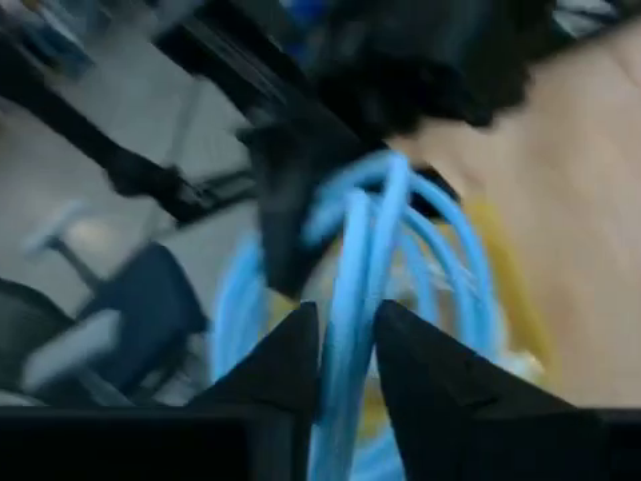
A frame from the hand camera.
estimated depth of the point at <370, 345> ... 4.0 inches.
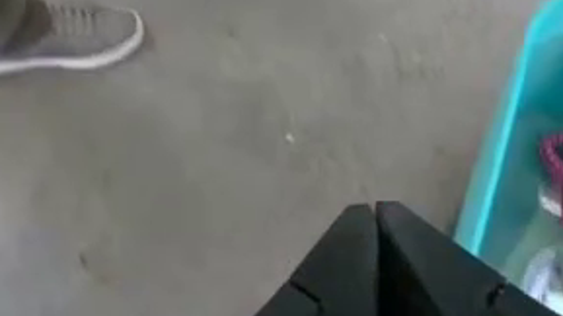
estimated depth of the point at <273, 250> ... 39.9 inches.
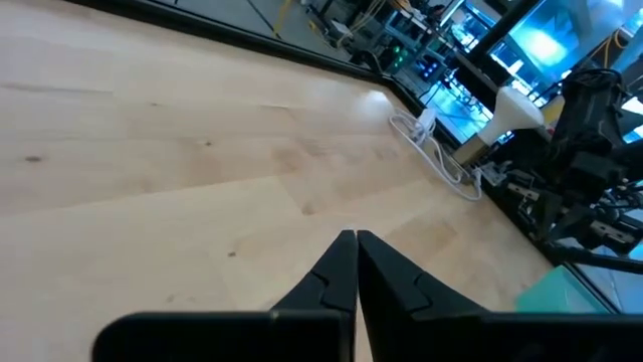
estimated depth of the point at <323, 123> ... 16.5 inches.
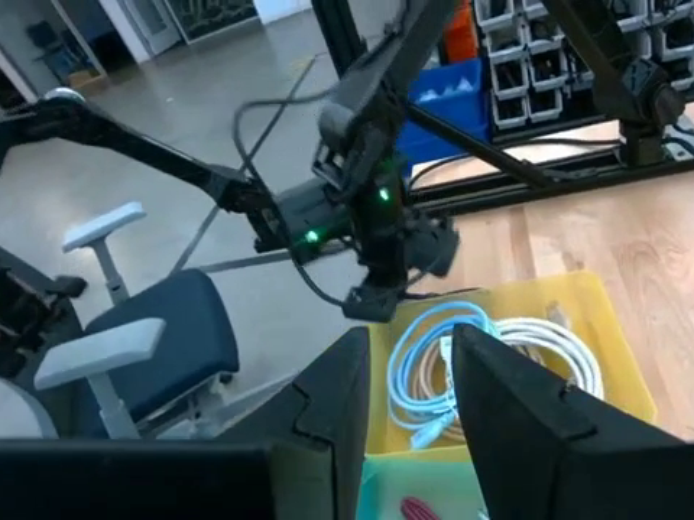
estimated depth of the point at <522, 497> ... 2.7 inches.
